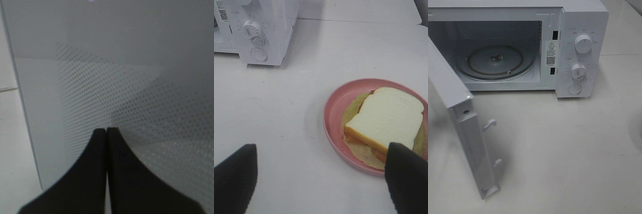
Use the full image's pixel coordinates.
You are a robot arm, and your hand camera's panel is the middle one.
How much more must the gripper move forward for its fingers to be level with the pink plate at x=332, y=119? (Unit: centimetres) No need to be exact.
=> 29 centimetres more.
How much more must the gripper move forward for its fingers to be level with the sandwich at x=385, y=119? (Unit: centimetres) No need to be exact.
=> 25 centimetres more.
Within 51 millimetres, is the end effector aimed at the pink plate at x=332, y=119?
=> no
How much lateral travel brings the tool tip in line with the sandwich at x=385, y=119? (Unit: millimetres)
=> 113 millimetres to the right, roughly.
